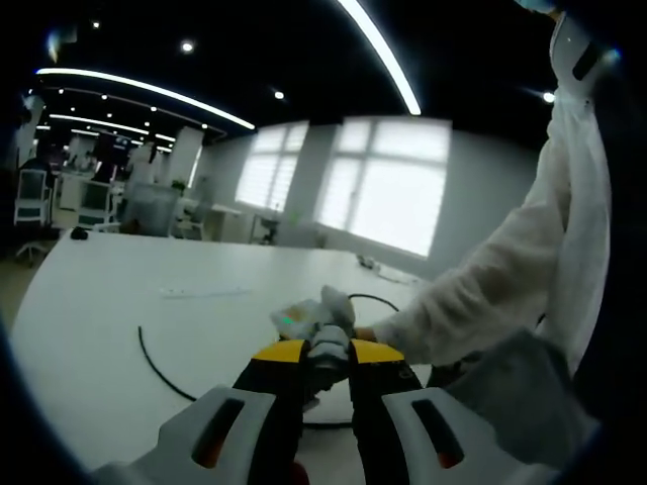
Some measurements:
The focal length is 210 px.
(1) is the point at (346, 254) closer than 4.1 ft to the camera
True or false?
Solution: false
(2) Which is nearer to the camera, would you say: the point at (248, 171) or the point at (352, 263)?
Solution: the point at (352, 263)
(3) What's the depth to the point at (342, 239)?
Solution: roughly 9.5 ft
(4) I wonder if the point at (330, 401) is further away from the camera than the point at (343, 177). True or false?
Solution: false
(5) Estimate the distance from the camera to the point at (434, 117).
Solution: roughly 7.1 ft
